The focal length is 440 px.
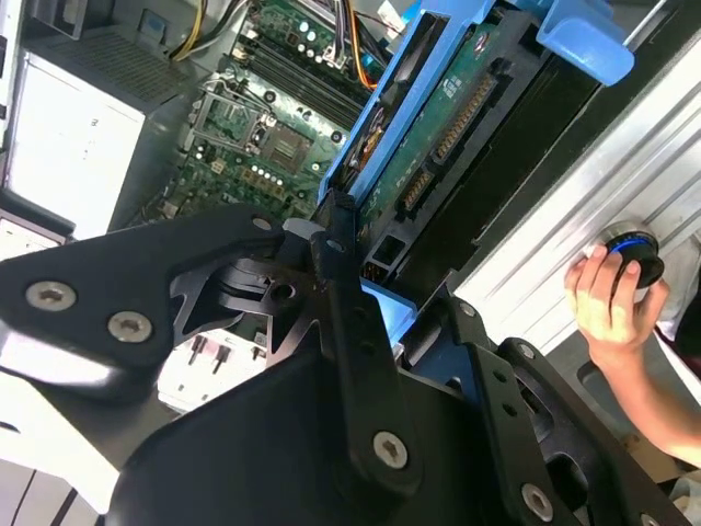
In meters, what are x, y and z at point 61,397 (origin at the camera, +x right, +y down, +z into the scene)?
(-0.041, 0.019, 0.061)

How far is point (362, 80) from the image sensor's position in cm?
37.3

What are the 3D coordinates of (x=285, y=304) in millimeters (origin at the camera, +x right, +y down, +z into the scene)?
(-16, 11, 107)

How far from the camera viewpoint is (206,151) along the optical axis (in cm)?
44.8

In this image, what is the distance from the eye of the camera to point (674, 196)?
476 mm

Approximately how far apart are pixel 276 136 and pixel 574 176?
321mm

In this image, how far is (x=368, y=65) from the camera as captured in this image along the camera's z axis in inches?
14.30

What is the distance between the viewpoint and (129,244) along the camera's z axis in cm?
8.2

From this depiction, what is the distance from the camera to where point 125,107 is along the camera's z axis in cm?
29.1

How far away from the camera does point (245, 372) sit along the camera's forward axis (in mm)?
662

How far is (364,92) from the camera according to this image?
0.403m

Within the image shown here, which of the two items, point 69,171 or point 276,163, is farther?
point 276,163

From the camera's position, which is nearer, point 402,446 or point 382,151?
point 402,446

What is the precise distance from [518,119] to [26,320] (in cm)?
10.6

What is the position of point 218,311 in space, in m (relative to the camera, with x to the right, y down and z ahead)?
(-0.030, 0.012, 0.102)

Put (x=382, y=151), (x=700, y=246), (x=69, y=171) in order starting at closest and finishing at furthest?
(x=382, y=151)
(x=69, y=171)
(x=700, y=246)

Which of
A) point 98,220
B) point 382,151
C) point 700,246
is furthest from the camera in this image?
point 700,246

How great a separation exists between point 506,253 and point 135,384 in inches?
20.23

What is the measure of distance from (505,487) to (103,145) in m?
0.331

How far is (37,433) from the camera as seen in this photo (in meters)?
0.064

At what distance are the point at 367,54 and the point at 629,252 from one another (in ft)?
1.146

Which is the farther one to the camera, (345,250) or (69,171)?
(69,171)

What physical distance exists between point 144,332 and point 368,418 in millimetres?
37
